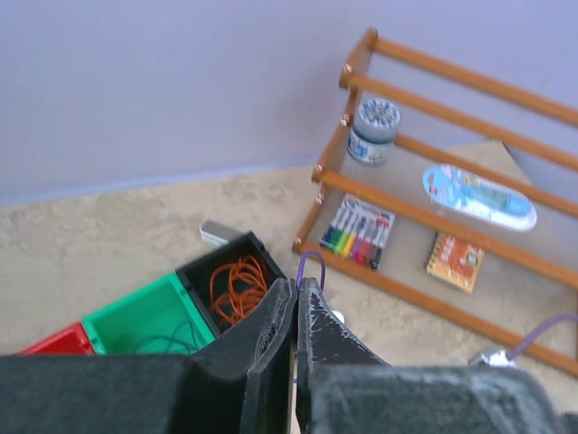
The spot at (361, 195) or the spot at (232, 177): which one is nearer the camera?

the spot at (361, 195)

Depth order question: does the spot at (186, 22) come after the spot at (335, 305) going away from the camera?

no

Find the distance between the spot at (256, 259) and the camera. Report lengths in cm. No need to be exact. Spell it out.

fifty-eight centimetres

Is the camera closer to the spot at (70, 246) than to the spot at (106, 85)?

no

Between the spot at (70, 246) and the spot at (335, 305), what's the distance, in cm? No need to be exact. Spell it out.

forty-two centimetres

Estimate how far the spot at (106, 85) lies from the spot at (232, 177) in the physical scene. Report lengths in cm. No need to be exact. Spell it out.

twenty-six centimetres

